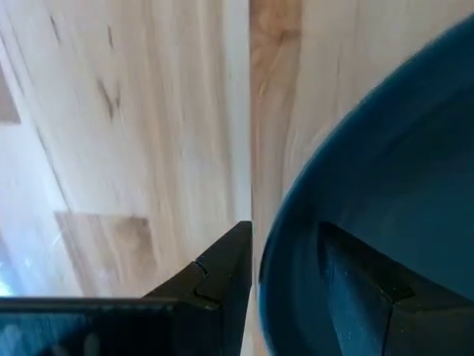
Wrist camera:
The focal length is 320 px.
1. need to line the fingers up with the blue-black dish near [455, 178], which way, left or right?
right
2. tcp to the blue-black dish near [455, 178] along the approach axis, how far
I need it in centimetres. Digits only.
0.7
